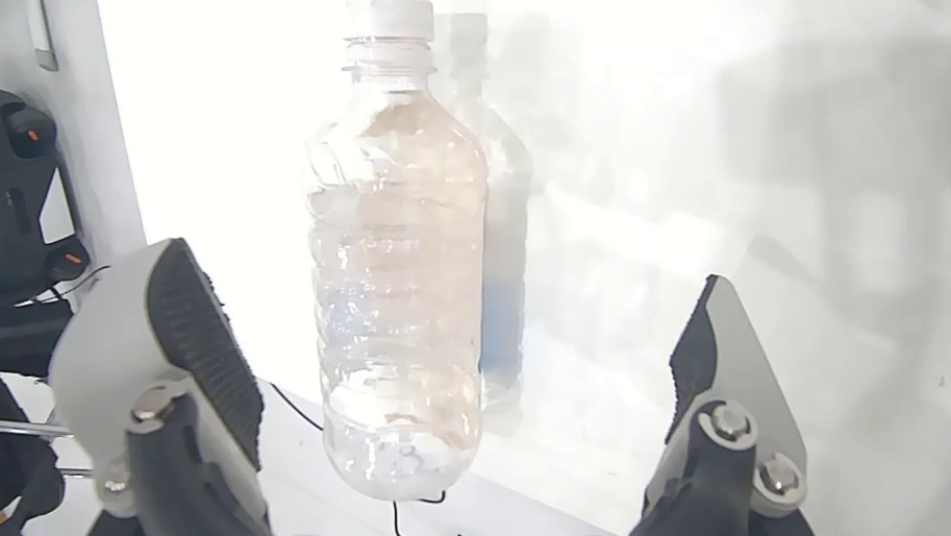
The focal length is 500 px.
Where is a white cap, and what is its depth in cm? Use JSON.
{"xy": [376, 19], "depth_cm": 14.7}
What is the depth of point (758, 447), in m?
0.081
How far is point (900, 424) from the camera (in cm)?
14.9
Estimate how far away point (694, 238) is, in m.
0.163
